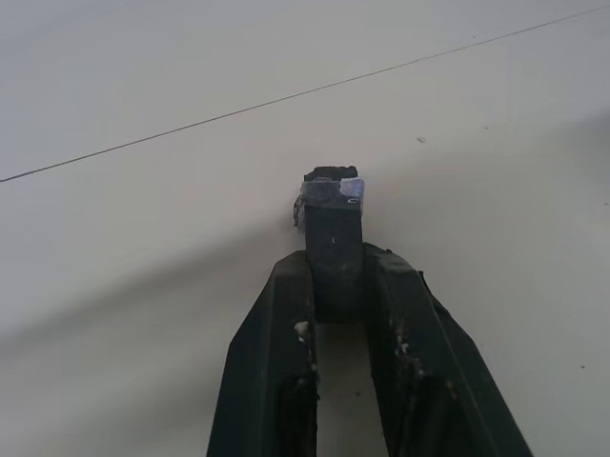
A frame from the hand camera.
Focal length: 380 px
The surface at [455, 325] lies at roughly 0.07 metres from the camera.
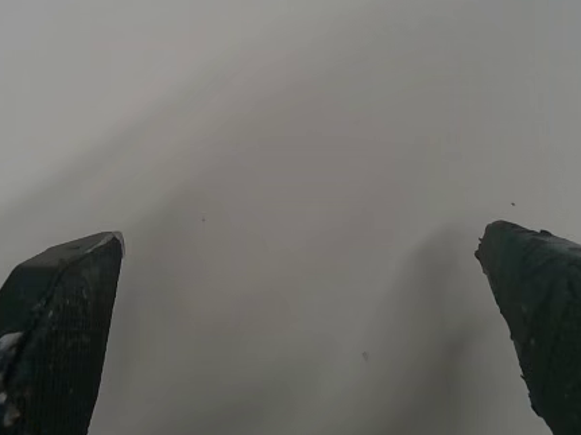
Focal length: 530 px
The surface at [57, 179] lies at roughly 0.13 metres from the camera.
